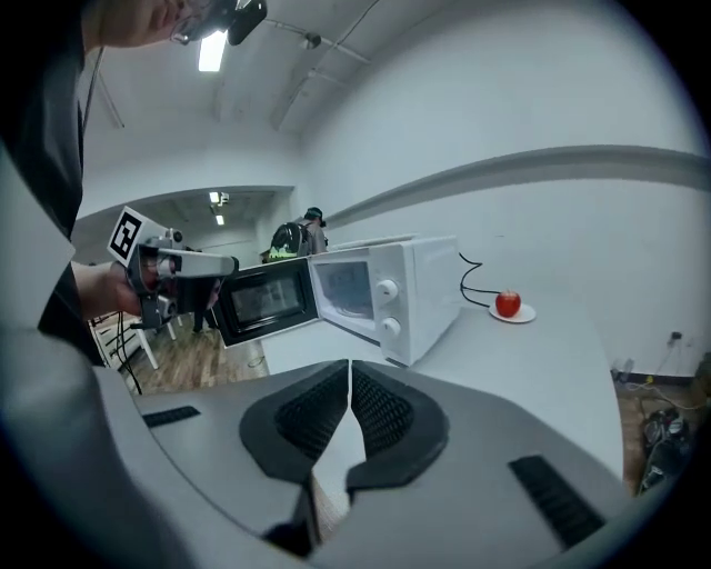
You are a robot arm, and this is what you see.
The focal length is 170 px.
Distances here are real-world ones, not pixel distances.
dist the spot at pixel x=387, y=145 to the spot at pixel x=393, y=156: 14.4cm
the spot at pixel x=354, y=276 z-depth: 76.2cm
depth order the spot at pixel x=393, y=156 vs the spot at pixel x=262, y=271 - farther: the spot at pixel x=393, y=156
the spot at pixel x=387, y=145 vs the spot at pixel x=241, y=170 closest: the spot at pixel x=387, y=145
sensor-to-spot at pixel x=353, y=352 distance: 41.7cm
